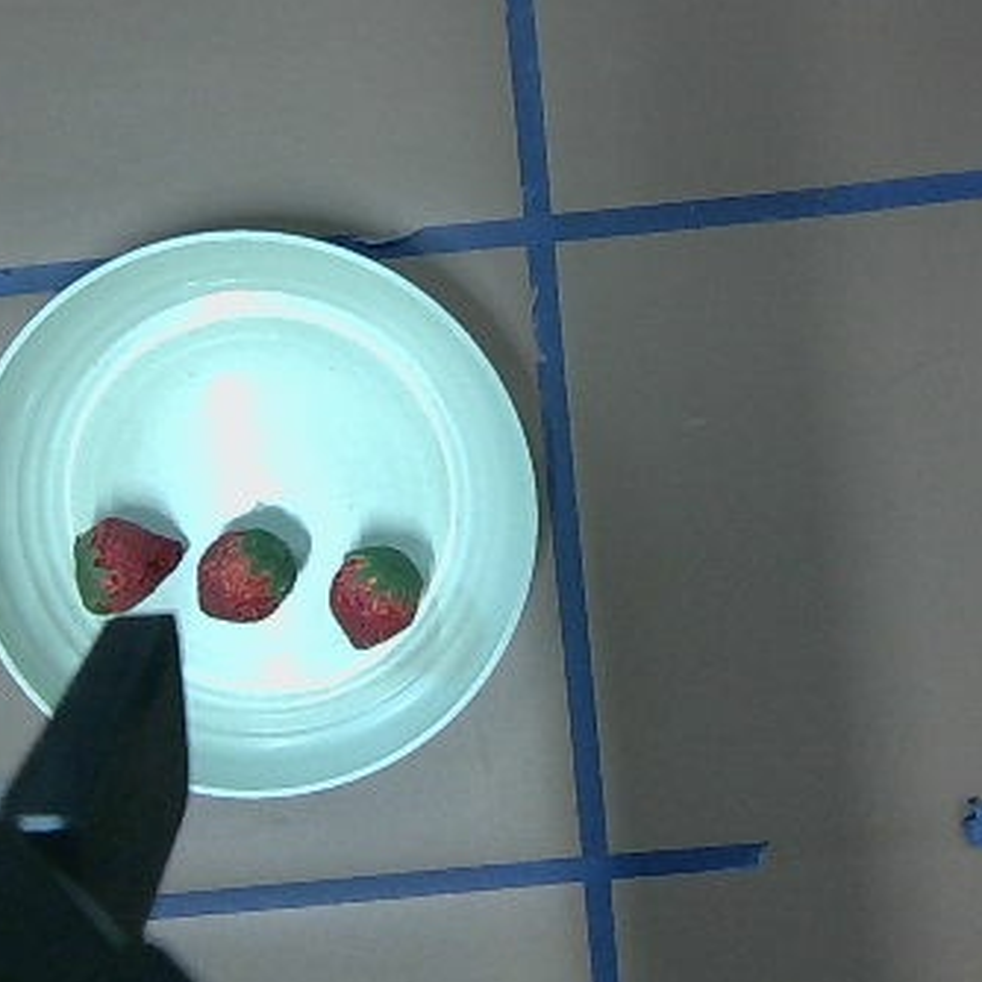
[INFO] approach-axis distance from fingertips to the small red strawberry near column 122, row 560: 28.6 cm
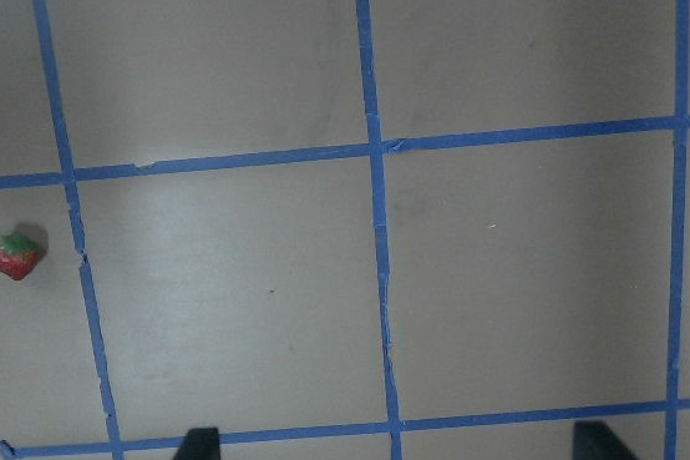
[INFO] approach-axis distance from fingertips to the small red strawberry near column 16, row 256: 28.3 cm
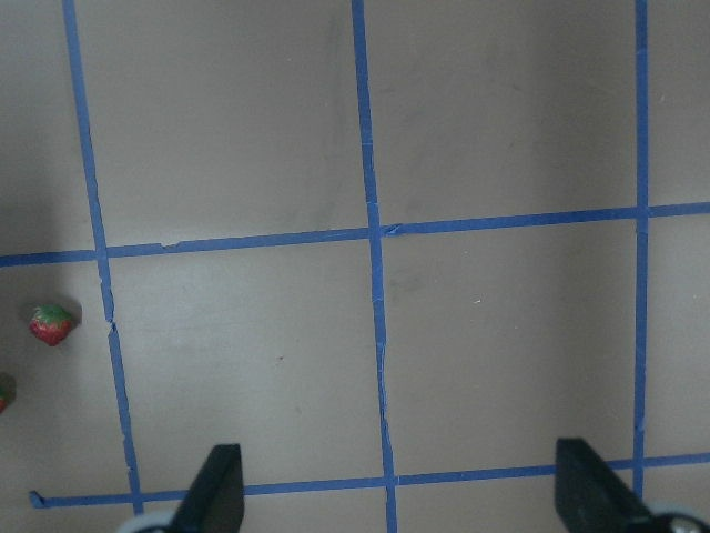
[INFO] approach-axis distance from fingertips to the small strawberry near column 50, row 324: 27.6 cm
